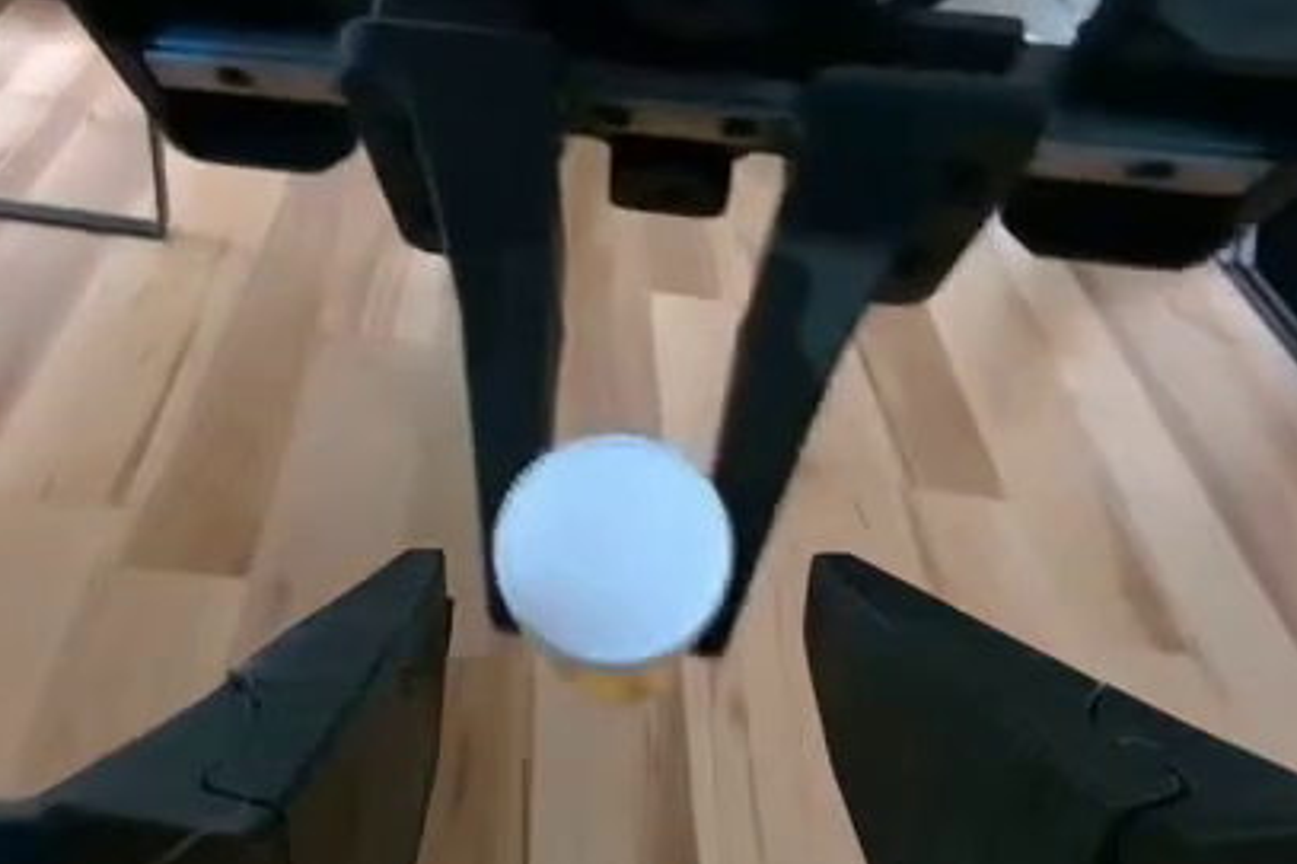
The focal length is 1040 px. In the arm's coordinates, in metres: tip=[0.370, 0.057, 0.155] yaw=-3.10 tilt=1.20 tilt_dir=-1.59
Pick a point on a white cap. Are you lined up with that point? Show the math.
White cap: pixel (610, 543)
Spot straight below the gripper: (647, 602)
Gap right in the picture ≈ -0.006 m
Gap up in the picture ≈ -0.001 m
Picture right, in the arm's axes = (cos(yaw), sin(yaw)) = (cos(-3.10), sin(-3.10)) = (-0.999, -0.042)
Picture up, in the arm's axes = (-sin(yaw), cos(yaw)) = (0.042, -0.999)
Move = gap right × picture right + gap up × picture up = -0.006 × (-0.999, -0.042) + (-0.001) × (0.042, -0.999) = (0.006, 0.001) m
New position = tip + move = (0.370, 0.057) + (0.006, 0.001) = (0.376, 0.058) m
Distance to move = √(0.006² + 0.001²) = 0.006 m
Lined up (within 0.02 m)? 0.006 < 0.02, so yes
